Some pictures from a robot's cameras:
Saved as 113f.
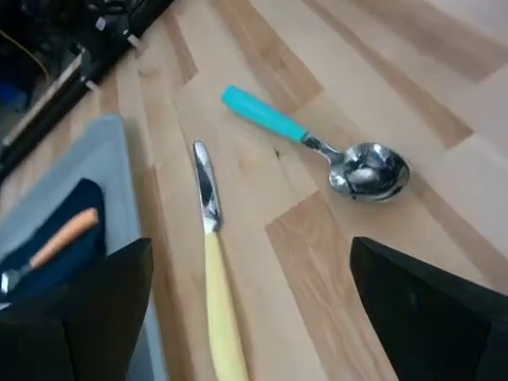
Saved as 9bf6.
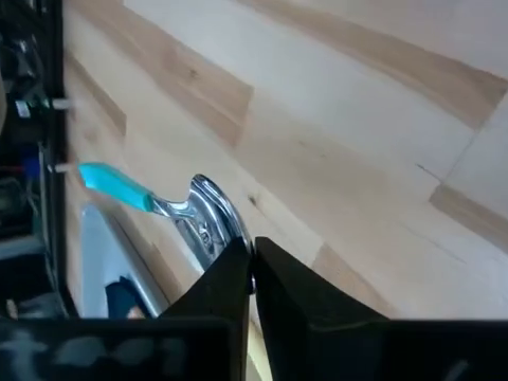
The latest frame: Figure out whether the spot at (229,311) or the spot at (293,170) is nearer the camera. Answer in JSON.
{"result": "spot at (229,311)"}

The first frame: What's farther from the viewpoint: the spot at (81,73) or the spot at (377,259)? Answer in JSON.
{"result": "spot at (81,73)"}

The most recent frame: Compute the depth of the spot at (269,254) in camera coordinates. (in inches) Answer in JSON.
{"result_in": 3.6}

